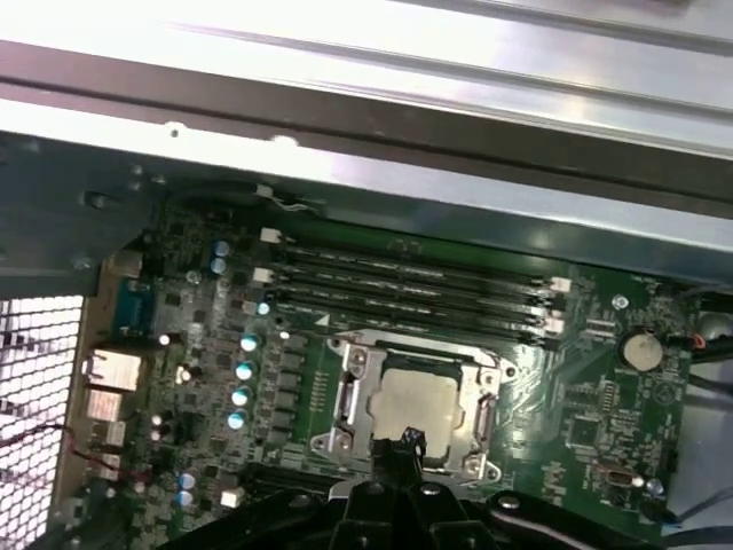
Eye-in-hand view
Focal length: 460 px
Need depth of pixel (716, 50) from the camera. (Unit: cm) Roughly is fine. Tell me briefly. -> Measured from the camera, pixel (716, 50) is 26 centimeters away.
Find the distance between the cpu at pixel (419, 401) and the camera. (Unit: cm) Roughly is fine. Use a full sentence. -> From the viewpoint of this photo, the cpu at pixel (419, 401) is 24 centimeters away.
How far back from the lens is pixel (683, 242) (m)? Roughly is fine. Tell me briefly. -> Pixel (683, 242) appears at a camera distance of 0.09 meters.
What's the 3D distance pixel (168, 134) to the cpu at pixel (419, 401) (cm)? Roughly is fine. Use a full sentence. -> The segment joining pixel (168, 134) and the cpu at pixel (419, 401) has a length of 18 centimeters.
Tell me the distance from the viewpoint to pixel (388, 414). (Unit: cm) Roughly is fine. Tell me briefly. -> Pixel (388, 414) lies at roughly 24 centimeters from the camera.
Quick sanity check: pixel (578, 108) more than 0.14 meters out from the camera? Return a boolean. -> True
